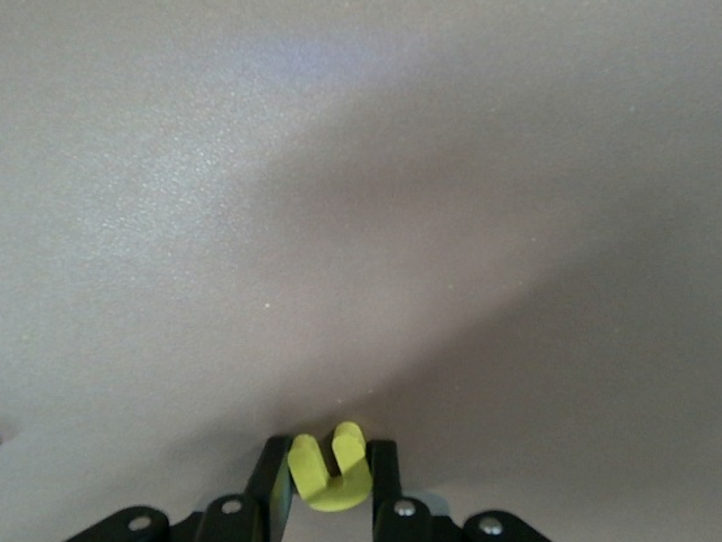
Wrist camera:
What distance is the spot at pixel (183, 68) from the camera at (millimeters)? The camera is 136 mm from the spot at pixel (183, 68).
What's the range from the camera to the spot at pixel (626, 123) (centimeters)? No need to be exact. Around 14 cm.
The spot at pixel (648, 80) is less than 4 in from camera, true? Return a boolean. False
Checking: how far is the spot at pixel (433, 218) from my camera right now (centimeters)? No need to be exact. 14 cm from the camera.
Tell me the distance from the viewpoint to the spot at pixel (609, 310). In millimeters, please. Estimated at 144 mm.
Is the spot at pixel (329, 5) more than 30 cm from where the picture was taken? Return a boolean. False
